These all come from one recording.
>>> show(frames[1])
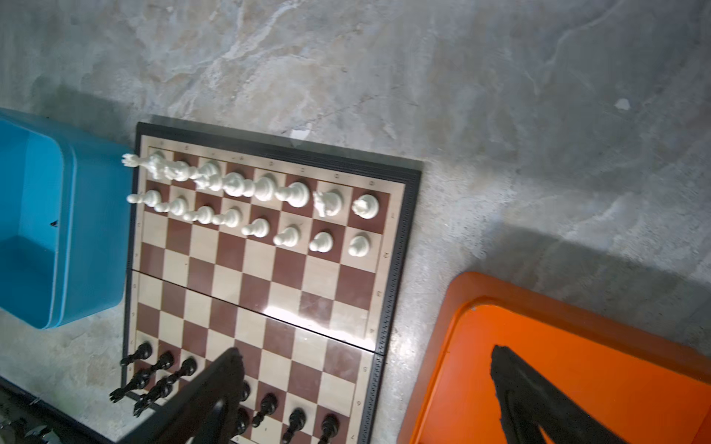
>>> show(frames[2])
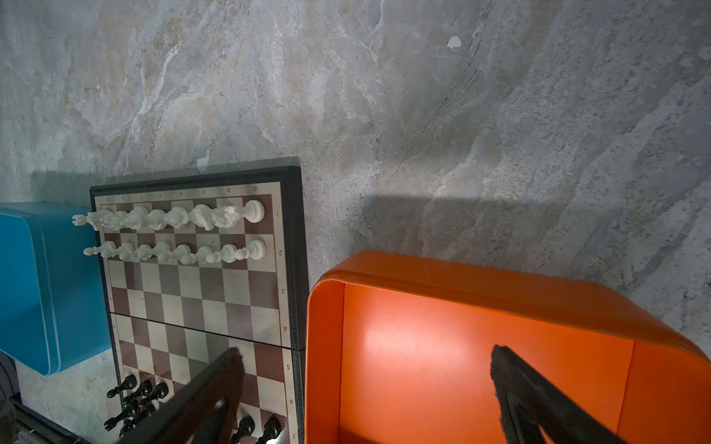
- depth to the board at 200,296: 249 millimeters.
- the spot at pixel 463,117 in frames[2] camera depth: 165 millimeters.
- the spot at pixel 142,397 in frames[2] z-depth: 299 millimeters.
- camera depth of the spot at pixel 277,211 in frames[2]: 208 millimeters.
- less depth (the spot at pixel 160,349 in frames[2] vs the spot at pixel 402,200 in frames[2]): The spot at pixel 402,200 in frames[2].
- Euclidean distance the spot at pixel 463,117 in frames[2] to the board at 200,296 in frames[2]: 279 millimeters.
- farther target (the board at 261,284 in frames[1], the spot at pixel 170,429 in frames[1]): The board at 261,284 in frames[1].
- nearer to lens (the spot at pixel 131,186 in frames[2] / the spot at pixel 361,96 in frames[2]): The spot at pixel 361,96 in frames[2].
